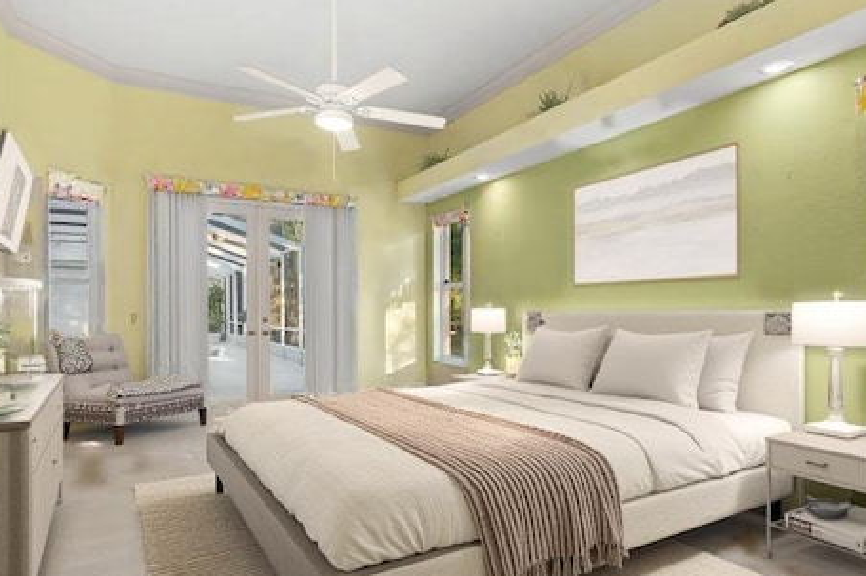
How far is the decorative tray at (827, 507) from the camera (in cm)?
286.7
